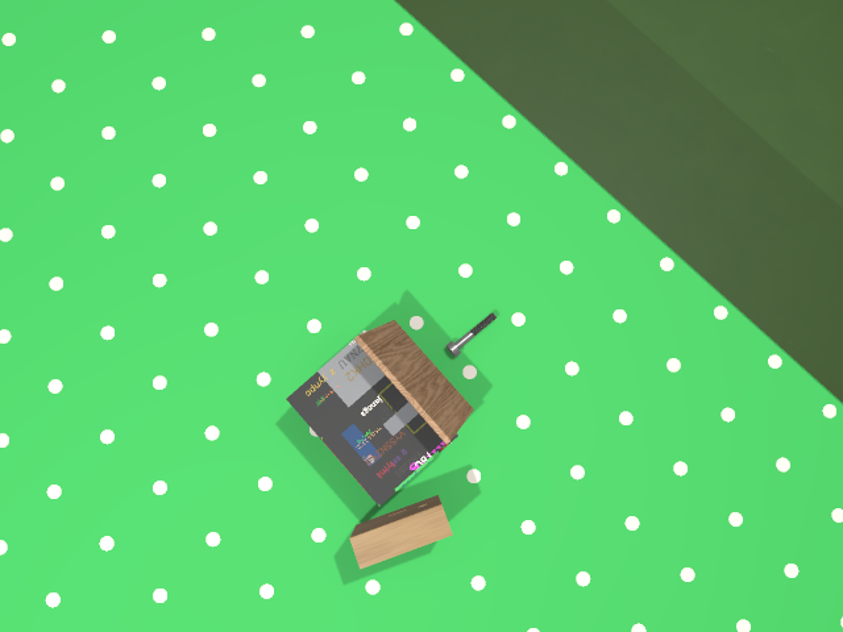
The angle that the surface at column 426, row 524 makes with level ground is 0 degrees.
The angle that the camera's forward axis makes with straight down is 6 degrees.
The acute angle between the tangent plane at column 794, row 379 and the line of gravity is 90 degrees.
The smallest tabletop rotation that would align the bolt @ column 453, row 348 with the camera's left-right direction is 40 degrees.
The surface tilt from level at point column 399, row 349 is 72 degrees.
